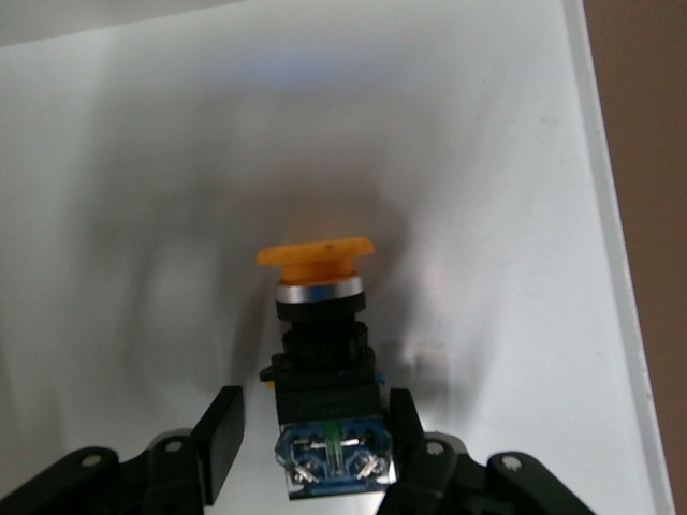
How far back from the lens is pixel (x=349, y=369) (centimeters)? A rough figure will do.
13

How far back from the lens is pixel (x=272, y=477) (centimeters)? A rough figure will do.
16

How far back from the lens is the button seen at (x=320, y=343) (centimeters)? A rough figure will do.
13

